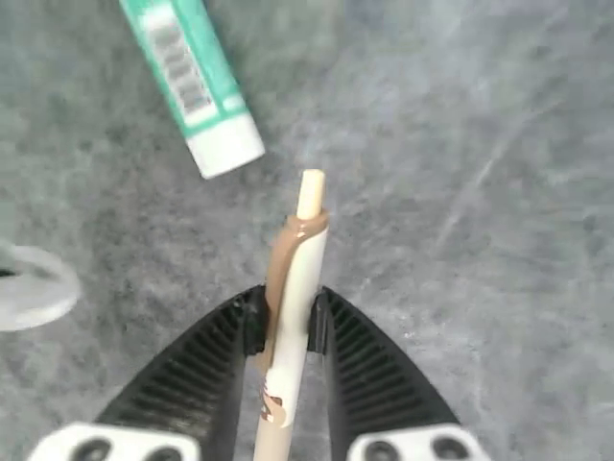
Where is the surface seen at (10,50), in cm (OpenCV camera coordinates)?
(-8.5, -5.0, 12.0)

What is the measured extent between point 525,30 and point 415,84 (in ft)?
0.102

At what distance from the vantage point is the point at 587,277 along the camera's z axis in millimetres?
139

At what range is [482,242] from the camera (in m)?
0.136

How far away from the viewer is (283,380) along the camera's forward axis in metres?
0.130

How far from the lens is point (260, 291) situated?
12.8 centimetres

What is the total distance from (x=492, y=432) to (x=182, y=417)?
0.126 metres

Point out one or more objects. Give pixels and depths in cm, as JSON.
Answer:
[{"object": "beige pen", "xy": [295, 252], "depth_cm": 11.9}]

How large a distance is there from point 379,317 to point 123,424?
0.088 meters

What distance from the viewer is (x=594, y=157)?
127 mm

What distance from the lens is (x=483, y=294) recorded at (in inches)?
5.60

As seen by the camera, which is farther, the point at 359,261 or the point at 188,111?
the point at 359,261

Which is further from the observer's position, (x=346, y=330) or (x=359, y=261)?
(x=359, y=261)

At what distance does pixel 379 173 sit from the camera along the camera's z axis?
130mm

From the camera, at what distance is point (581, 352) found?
14.9cm

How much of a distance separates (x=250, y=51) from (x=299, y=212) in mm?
46

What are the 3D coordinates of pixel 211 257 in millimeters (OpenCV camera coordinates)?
(-34, 9, 140)
